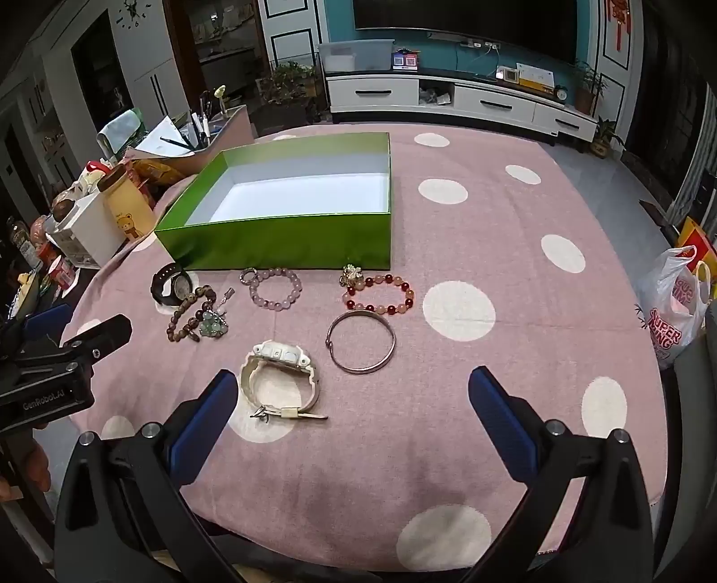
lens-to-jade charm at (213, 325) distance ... 245 millimetres
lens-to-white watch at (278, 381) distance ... 223 millimetres
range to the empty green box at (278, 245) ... 268 millimetres
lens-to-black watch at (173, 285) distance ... 265 millimetres
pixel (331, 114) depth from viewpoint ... 1652 millimetres
